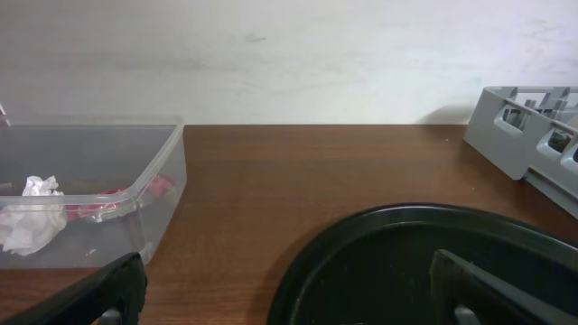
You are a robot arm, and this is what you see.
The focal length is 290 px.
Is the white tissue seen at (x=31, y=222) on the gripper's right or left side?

Left.

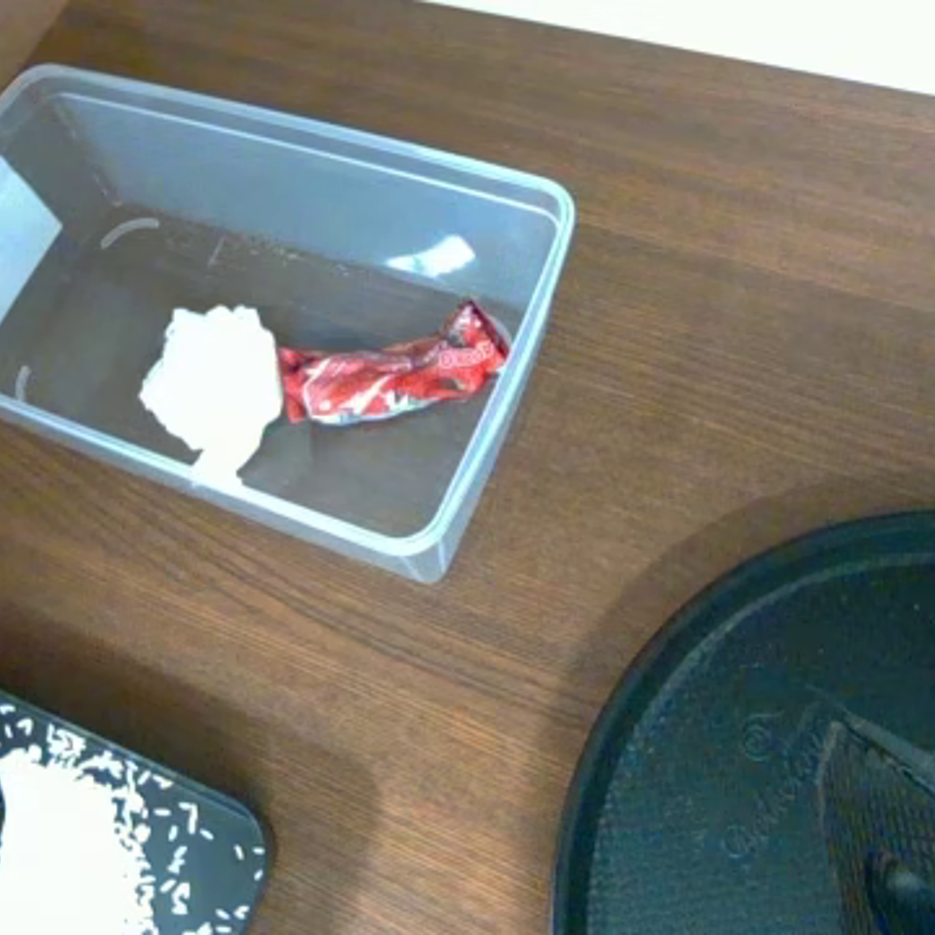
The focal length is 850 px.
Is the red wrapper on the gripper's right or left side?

Left.

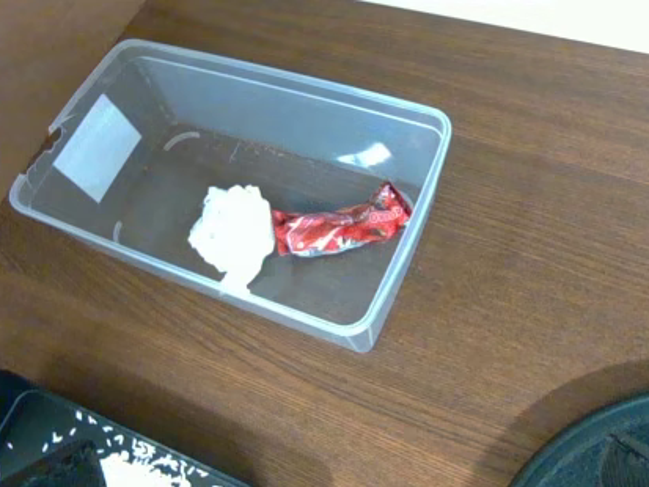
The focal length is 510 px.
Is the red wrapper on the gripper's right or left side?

Left.

